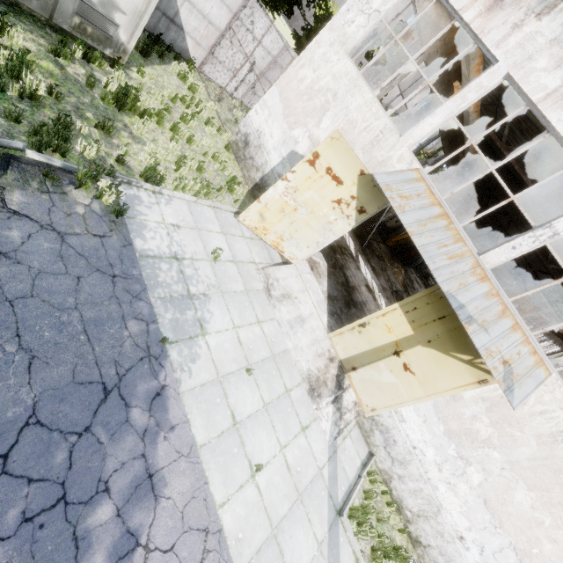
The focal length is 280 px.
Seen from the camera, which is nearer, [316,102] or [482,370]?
[482,370]

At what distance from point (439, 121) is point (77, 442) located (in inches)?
414

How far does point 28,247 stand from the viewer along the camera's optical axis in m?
4.53

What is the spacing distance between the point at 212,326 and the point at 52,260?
3.24 meters

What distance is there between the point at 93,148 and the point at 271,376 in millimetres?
6856

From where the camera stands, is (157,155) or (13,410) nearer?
(13,410)

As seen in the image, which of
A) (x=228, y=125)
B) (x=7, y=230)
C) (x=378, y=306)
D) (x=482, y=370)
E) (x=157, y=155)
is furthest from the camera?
(x=378, y=306)

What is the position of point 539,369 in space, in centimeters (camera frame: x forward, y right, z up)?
(646, 593, -201)

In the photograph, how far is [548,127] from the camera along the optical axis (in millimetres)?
6688

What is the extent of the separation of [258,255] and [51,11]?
821 centimetres

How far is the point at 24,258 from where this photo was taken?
4414 mm

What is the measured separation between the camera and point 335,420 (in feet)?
27.2

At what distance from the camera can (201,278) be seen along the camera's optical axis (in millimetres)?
7094

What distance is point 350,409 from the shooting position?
8.84 meters

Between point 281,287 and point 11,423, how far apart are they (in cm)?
706

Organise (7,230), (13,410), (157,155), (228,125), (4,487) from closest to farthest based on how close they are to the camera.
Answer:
1. (4,487)
2. (13,410)
3. (7,230)
4. (157,155)
5. (228,125)

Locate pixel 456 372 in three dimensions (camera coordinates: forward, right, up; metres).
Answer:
(7.68, 4.76, -2.48)

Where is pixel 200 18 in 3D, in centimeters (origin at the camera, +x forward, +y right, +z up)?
(1173, -339, 1098)

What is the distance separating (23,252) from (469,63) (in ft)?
43.3

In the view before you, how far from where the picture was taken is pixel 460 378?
7621 millimetres

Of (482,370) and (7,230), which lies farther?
(482,370)

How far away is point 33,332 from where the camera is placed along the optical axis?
4066mm

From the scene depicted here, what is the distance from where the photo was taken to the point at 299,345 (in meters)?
8.77
